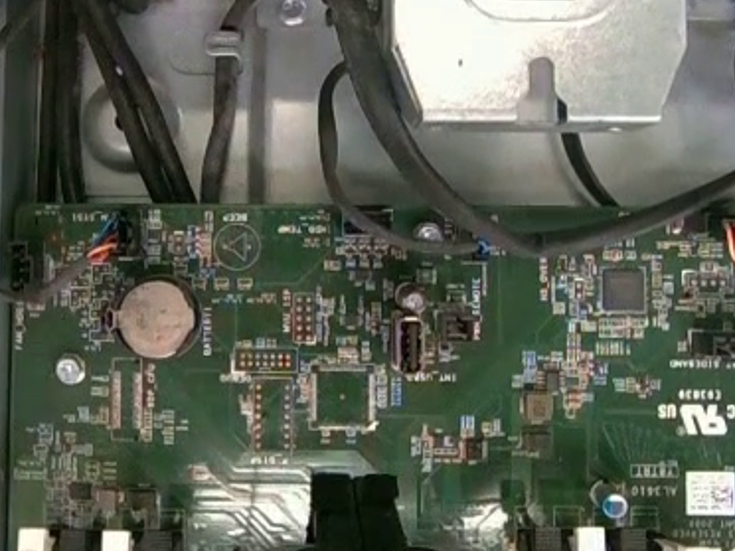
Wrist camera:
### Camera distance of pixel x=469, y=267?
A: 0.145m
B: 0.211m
B

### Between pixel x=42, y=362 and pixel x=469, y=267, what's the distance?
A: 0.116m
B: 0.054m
A

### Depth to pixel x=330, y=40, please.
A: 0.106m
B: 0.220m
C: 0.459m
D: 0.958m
B

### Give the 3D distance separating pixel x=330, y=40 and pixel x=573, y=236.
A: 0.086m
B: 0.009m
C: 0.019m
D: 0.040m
A

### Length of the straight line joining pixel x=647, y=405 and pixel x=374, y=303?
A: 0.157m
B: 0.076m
B

